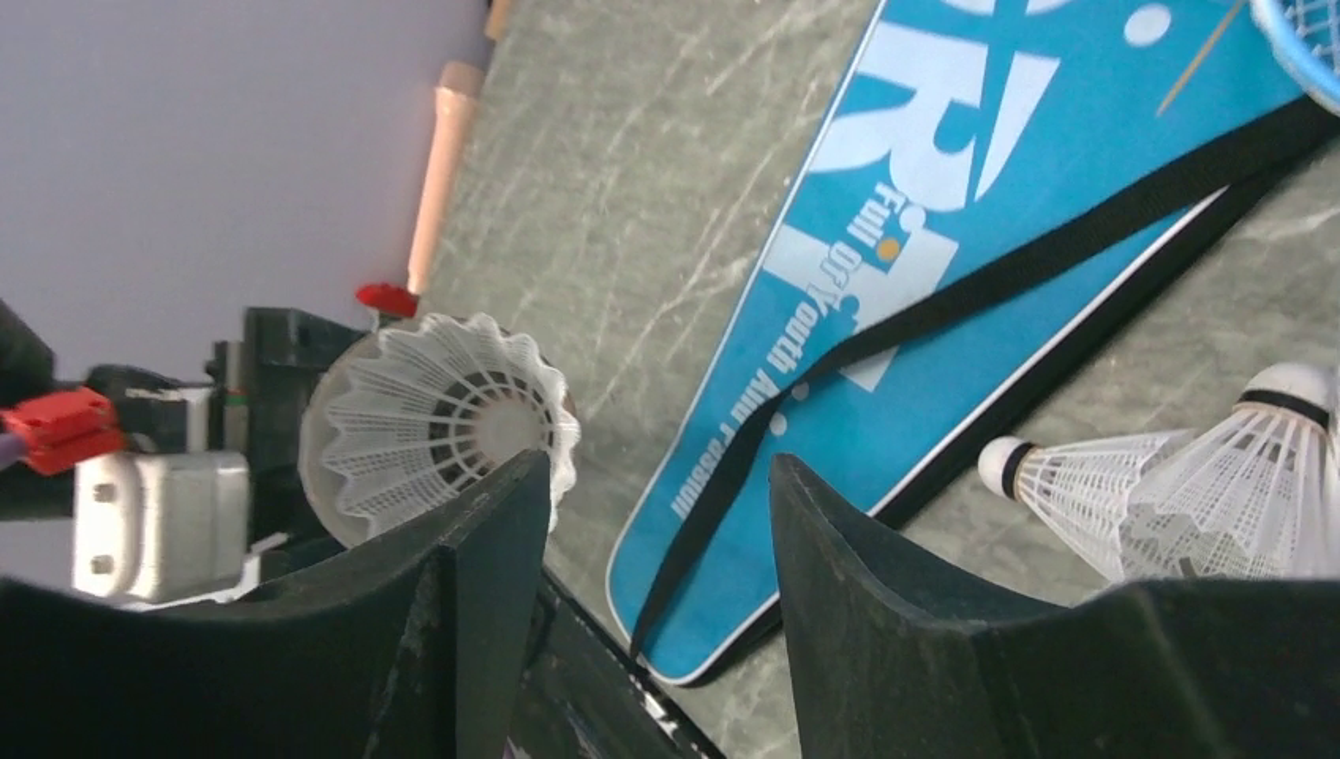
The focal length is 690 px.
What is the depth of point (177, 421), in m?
0.198
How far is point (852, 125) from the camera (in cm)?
36.8
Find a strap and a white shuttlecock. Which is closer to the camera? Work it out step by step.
Strap: pixel (1272, 141), depth ≈ 25.0 cm
White shuttlecock: pixel (440, 399), depth ≈ 17.6 cm
Comparison: 17.6 < 25.0
Answer: white shuttlecock
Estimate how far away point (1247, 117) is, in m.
0.257
